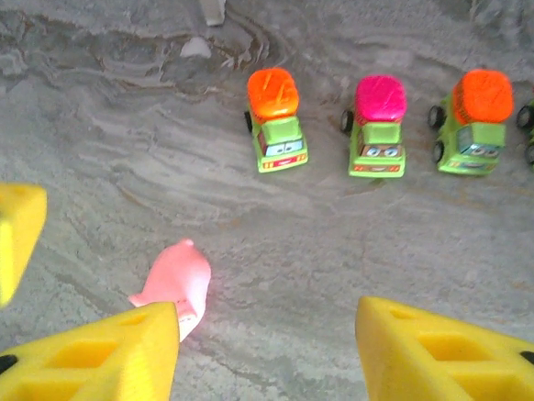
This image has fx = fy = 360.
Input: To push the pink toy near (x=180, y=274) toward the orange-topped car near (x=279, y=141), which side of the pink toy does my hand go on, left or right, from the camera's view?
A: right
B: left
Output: B
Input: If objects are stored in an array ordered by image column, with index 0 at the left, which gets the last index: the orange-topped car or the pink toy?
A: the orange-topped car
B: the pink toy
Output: A
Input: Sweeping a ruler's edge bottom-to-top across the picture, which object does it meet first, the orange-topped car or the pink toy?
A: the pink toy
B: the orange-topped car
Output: A
